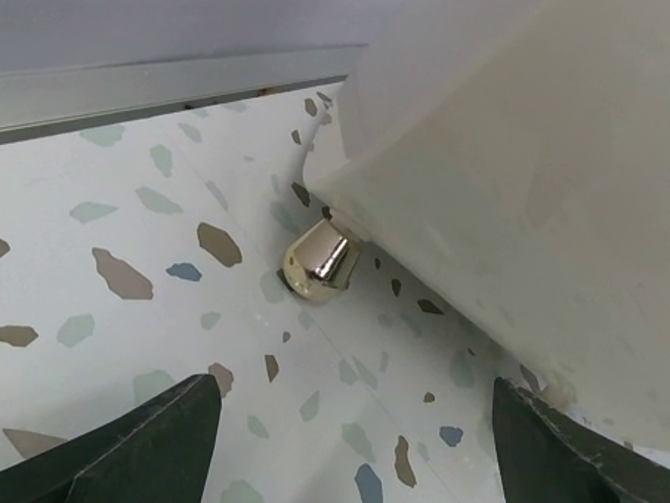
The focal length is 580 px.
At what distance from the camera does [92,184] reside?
188 millimetres

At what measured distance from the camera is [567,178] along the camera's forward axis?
0.136m

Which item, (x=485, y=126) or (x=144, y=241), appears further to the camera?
(x=144, y=241)

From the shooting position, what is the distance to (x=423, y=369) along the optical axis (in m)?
0.246

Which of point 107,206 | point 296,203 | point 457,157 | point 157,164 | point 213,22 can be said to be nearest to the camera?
point 457,157

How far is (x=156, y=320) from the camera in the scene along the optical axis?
6.88 inches

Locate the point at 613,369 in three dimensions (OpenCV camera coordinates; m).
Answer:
(0.090, 0.038, 0.177)

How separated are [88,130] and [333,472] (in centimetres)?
13.8

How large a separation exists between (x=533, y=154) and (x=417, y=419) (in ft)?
0.419

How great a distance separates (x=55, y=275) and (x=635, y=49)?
0.499 feet

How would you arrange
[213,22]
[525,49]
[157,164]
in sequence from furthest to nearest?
[213,22] → [157,164] → [525,49]

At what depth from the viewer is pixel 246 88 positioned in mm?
307

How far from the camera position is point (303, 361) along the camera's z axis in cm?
20.3

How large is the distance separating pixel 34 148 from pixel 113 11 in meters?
0.075

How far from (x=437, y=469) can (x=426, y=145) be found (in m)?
0.133

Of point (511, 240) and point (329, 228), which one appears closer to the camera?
point (511, 240)

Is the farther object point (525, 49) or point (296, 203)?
point (296, 203)

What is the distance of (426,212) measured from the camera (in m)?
0.162

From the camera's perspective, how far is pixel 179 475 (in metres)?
0.118

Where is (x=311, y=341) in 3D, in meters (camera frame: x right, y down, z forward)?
(-0.008, 0.033, 0.211)

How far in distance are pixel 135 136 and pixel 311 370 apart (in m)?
0.103

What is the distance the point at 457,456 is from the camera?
0.749 feet

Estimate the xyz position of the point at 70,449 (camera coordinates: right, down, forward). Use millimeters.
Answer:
(-43, 32, 95)
